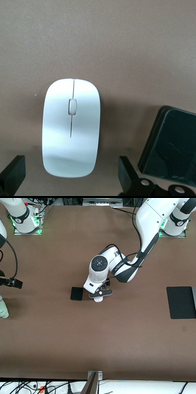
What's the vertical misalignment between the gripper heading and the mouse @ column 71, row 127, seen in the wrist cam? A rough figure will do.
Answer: Up 4 cm
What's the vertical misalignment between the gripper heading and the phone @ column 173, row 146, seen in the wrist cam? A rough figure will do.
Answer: Up 1 cm
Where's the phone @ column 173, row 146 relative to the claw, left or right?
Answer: Right
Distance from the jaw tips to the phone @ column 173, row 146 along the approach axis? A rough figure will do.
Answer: 1 cm
